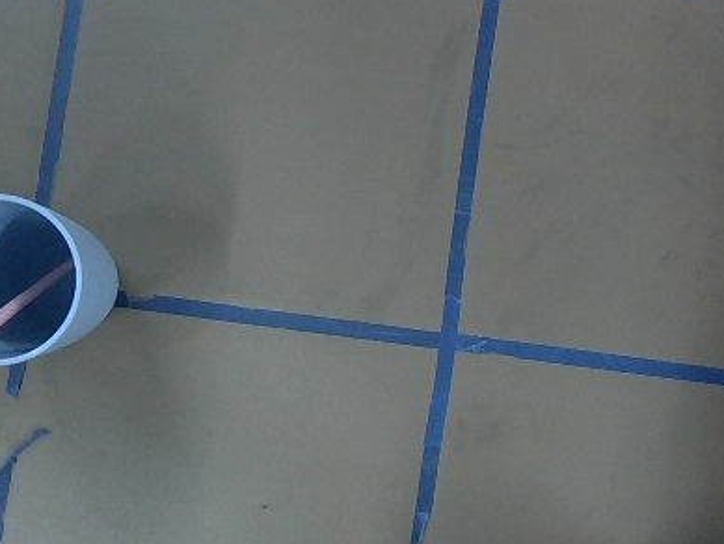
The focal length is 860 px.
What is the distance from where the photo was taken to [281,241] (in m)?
0.509

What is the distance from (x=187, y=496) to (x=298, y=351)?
0.106 m

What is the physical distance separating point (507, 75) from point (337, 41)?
102 millimetres

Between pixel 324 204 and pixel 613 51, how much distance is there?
0.195 metres

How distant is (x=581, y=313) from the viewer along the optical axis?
503mm

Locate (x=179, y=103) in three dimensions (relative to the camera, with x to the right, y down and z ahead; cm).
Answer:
(-10.6, -9.9, 51.2)

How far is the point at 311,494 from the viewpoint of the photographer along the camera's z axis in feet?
1.656

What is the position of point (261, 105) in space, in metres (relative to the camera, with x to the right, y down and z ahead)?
(-0.059, -0.098, 0.511)

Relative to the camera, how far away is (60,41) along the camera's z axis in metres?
0.515

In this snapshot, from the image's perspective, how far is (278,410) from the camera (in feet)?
1.661

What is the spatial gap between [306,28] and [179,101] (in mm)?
86

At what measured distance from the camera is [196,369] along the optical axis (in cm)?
50.8

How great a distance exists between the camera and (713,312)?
19.71 inches

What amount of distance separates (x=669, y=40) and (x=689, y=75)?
0.025 m

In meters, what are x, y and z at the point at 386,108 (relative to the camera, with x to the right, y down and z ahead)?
(0.014, -0.096, 0.509)

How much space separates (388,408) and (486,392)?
59mm

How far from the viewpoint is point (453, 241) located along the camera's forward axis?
506mm

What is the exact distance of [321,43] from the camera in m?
0.510
